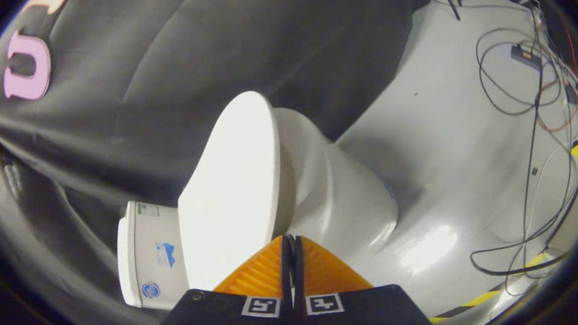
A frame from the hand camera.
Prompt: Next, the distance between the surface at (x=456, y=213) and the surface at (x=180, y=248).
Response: 657 mm

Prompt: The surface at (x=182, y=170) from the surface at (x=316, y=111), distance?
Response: 519 mm

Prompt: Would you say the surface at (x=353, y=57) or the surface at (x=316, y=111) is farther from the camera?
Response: The surface at (x=316, y=111)

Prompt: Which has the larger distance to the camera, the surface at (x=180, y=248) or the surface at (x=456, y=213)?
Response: The surface at (x=180, y=248)

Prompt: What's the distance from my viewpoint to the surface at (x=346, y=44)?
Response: 451 mm

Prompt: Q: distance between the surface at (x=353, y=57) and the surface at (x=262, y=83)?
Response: 261 mm

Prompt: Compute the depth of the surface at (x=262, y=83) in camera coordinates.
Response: 509 mm

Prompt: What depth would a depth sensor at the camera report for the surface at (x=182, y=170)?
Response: 694 mm

